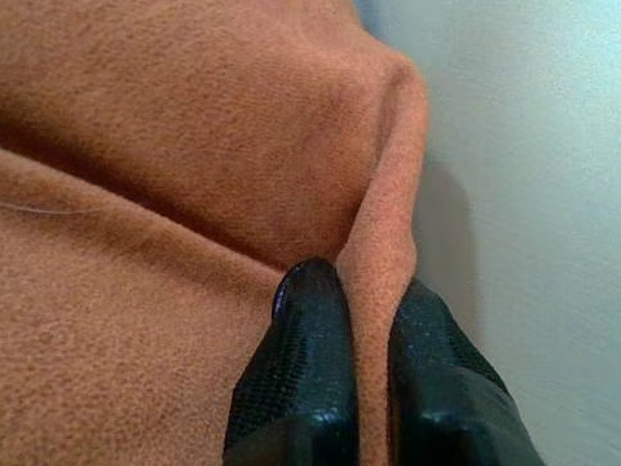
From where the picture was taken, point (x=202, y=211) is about 9 centimeters away.
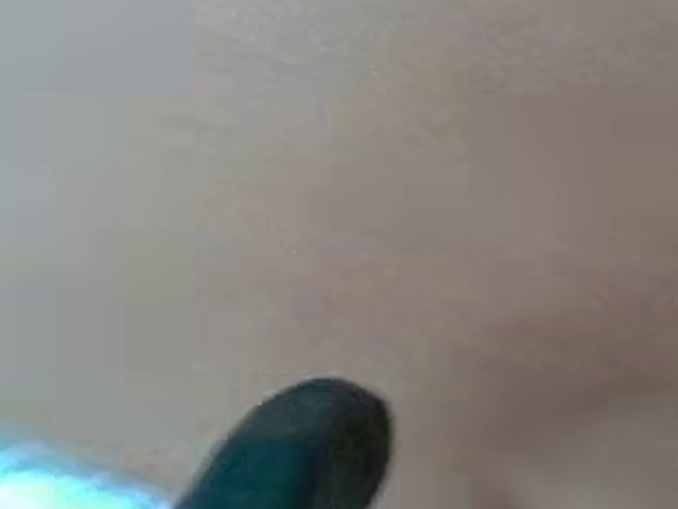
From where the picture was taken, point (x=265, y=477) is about 7 centimeters away.
